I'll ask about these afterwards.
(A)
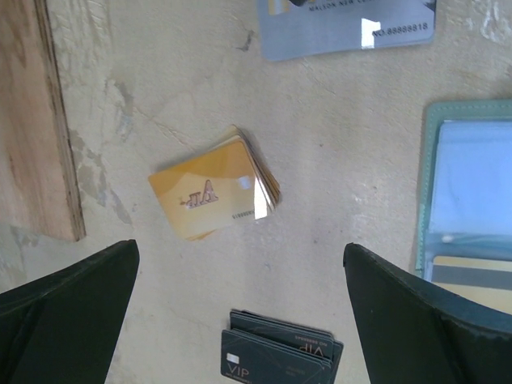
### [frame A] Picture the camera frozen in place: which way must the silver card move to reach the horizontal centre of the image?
left

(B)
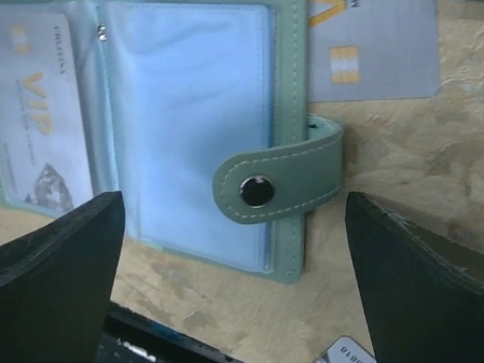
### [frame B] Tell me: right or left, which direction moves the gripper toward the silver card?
left

